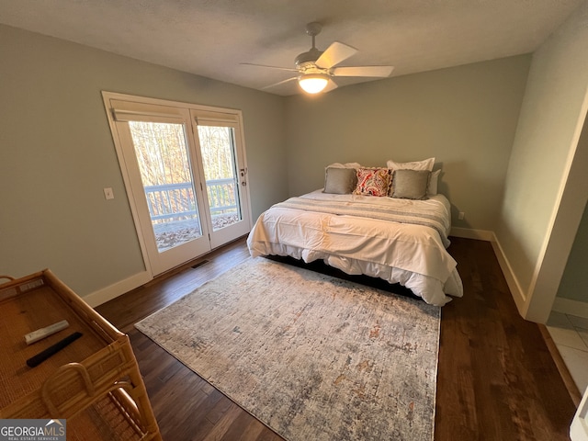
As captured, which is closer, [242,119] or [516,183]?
[516,183]

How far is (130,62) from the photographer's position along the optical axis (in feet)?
7.42

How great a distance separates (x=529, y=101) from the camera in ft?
8.30

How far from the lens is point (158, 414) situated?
1283 millimetres

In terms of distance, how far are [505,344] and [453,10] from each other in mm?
2408

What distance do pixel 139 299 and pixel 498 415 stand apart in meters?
2.80

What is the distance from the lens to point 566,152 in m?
1.62

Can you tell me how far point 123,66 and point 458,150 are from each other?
4042 mm

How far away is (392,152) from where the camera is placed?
366 centimetres

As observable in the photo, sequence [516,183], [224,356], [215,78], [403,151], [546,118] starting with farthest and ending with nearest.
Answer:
[403,151] > [215,78] > [516,183] > [546,118] > [224,356]

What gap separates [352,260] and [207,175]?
2.20 metres

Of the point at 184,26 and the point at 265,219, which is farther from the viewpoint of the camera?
the point at 265,219

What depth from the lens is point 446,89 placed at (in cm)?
311

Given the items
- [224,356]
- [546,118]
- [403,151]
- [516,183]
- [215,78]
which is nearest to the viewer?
[224,356]

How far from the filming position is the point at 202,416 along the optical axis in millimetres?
1273

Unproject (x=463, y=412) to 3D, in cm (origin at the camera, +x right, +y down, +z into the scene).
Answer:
(90, 101, 124)

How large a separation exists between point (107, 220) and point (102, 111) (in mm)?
1001

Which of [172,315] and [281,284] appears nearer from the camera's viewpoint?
[172,315]

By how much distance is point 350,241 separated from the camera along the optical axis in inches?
89.0

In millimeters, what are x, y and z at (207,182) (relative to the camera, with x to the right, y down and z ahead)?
(-1178, -517, 3182)

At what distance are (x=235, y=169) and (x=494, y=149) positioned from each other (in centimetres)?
353

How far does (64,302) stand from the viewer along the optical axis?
101 centimetres

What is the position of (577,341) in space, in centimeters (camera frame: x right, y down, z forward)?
(197, 84, 163)
